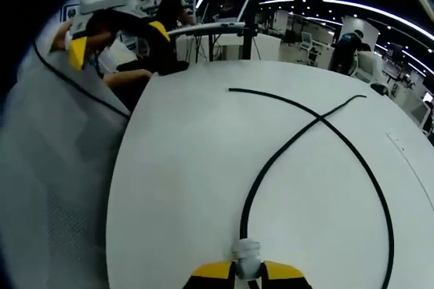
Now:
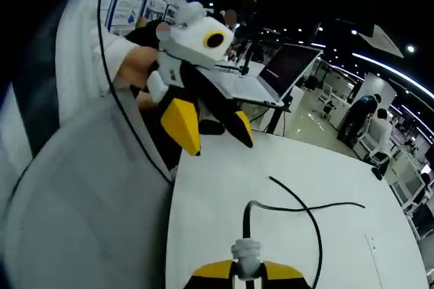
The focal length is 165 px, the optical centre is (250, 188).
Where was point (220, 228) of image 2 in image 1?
[181, 134]
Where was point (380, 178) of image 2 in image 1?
[382, 94]
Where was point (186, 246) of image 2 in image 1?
[136, 166]
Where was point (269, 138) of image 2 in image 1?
[242, 62]
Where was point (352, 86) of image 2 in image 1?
[332, 33]
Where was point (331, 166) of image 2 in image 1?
[323, 78]
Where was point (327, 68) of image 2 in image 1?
[302, 21]
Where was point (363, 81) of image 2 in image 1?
[341, 26]
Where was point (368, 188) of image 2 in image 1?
[373, 98]
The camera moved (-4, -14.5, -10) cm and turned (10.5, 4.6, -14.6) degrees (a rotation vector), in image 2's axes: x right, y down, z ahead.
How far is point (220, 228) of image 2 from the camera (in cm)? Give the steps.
Match in image 1: (181, 134)
Lens distortion: too large to triangulate
Estimated depth ~ 32.4 cm
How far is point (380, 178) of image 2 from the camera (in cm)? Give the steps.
Match in image 1: (382, 94)
Lens distortion: too large to triangulate
Estimated depth ~ 79.8 cm
